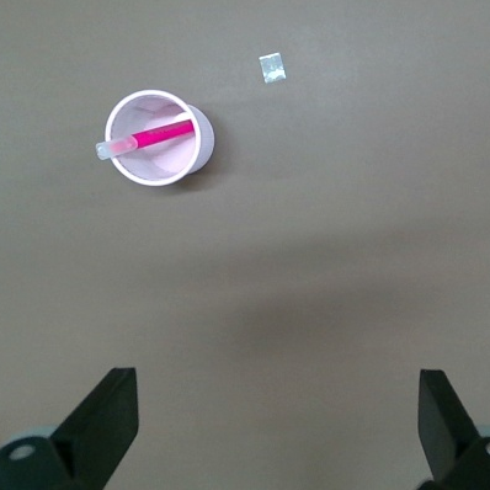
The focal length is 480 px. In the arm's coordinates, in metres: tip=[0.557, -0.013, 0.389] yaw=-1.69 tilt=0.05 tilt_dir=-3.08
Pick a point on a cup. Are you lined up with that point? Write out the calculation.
Cup: pixel (160, 164)
Where the gripper would land: (298, 206)
Gap right in the picture ≈ -0.154 m
Gap up in the picture ≈ 0.052 m
Picture right, in the arm's axes = (cos(yaw), sin(yaw)) = (cos(-1.69), sin(-1.69)) = (-0.119, -0.993)
Picture up, in the arm's axes = (-sin(yaw), cos(yaw)) = (0.993, -0.119)
Move = gap right × picture right + gap up × picture up = -0.154 × (-0.119, -0.993) + 0.052 × (0.993, -0.119) = (0.070, 0.147) m
New position = tip + move = (0.557, -0.013) + (0.070, 0.147) = (0.627, 0.134) m
Length of the move = √(0.070² + 0.147²) = 0.163 m
Lined up (within 0.02 m)? 0.163 ≥ 0.02, so no
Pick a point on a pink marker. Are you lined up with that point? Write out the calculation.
Pink marker: pixel (113, 148)
Where the gripper would land: (298, 206)
Gap right in the picture ≈ -0.168 m
Gap up in the picture ≈ 0.074 m
Picture right, in the arm's axes = (cos(yaw), sin(yaw)) = (cos(-1.69), sin(-1.69)) = (-0.119, -0.993)
Picture up, in the arm's axes = (-sin(yaw), cos(yaw)) = (0.993, -0.119)
Move = gap right × picture right + gap up × picture up = -0.168 × (-0.119, -0.993) + 0.074 × (0.993, -0.119) = (0.093, 0.158) m
New position = tip + move = (0.557, -0.013) + (0.093, 0.158) = (0.650, 0.145) m
Length of the move = √(0.093² + 0.158²) = 0.183 m
Lined up (within 0.02 m)? 0.183 ≥ 0.02, so no
